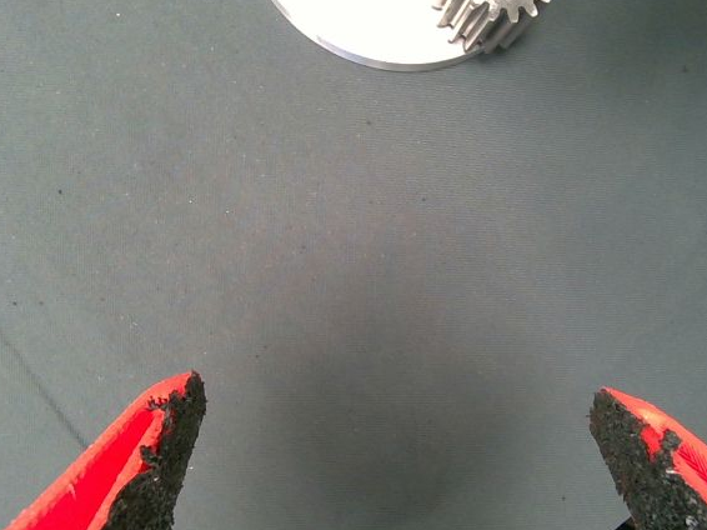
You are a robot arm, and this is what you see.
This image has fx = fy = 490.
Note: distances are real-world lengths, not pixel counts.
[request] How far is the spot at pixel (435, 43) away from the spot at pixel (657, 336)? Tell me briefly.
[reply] About 162 millimeters.
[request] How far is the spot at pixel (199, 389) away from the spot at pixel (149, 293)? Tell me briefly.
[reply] About 107 millimeters.
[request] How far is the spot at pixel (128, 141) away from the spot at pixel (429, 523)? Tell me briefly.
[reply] About 196 millimeters.
